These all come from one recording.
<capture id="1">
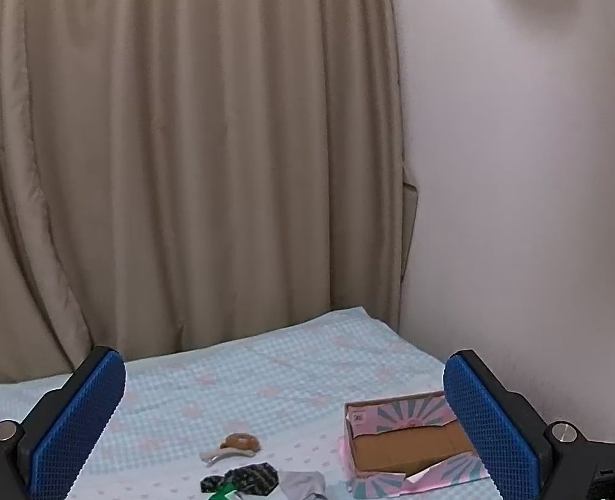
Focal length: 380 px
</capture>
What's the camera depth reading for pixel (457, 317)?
Around 105 cm
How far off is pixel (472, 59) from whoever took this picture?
Around 81 cm
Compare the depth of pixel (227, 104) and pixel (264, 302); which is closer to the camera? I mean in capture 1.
Pixel (227, 104)
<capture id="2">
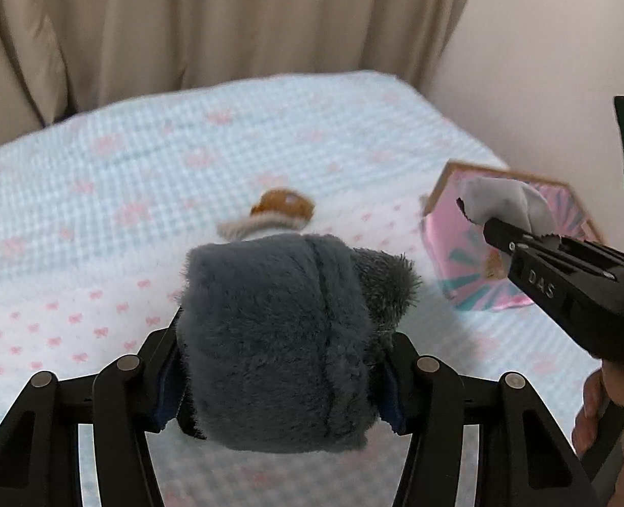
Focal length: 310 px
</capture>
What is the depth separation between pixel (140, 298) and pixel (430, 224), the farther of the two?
Around 12 cm
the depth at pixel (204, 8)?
Around 46 cm
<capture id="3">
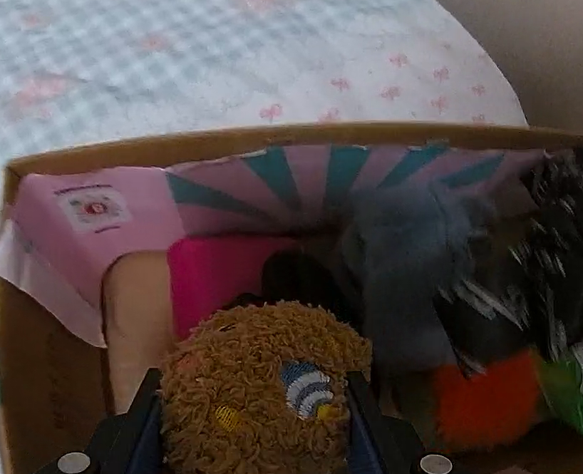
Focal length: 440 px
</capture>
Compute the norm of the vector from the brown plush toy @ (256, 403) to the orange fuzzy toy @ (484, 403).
Around 15 cm
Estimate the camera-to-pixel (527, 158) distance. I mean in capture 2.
Around 67 cm
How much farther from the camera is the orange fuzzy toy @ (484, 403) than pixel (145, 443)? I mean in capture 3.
Around 11 cm
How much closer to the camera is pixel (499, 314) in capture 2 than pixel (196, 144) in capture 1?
52 cm
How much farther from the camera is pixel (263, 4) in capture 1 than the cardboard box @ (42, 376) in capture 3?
70 cm
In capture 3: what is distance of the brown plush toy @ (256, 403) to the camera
Around 10 cm
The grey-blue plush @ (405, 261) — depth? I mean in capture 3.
Around 17 cm
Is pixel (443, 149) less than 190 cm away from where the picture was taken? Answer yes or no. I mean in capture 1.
Yes
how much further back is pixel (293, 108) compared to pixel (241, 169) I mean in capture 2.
Around 9 cm
